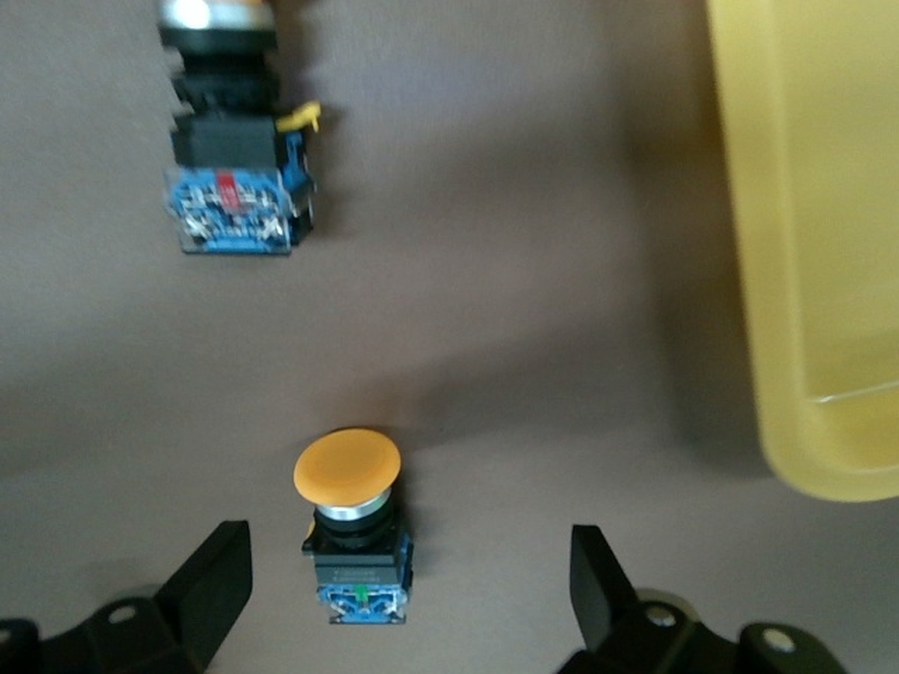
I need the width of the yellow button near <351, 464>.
1.5 in
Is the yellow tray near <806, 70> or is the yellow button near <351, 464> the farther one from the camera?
the yellow button
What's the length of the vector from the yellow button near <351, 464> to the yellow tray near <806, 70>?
7.6 in
